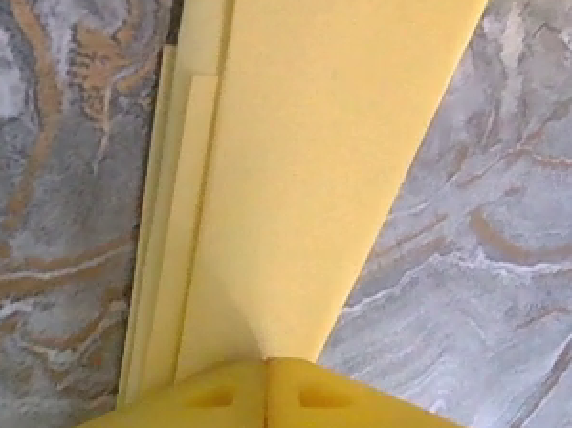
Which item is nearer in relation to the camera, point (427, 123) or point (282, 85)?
point (282, 85)

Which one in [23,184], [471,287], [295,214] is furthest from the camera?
[471,287]

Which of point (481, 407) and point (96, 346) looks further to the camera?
point (481, 407)

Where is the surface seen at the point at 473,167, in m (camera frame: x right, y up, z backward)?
(0.028, 0.007, -0.114)

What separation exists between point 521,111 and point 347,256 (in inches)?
1.59

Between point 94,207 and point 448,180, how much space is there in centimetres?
5.7

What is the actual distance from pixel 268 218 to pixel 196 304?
0.51 inches

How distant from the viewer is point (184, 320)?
84mm

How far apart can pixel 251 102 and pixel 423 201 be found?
0.123 ft

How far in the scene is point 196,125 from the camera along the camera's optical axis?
77 mm

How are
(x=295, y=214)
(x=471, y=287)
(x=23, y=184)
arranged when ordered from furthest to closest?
(x=471, y=287)
(x=295, y=214)
(x=23, y=184)

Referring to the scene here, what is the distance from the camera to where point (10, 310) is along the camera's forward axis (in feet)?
0.24

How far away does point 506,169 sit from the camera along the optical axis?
0.394ft

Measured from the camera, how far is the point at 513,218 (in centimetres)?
12.6

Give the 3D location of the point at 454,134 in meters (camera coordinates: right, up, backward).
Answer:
(0.024, 0.012, -0.109)

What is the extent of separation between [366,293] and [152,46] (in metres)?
0.05

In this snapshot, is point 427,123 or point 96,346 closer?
point 96,346

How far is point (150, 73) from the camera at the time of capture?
0.07 m

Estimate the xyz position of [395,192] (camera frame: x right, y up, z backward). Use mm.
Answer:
(15, 3, -104)

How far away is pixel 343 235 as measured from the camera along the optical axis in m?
0.10

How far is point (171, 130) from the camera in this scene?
76mm

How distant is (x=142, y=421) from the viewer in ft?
0.25

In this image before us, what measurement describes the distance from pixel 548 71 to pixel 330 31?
0.05 metres
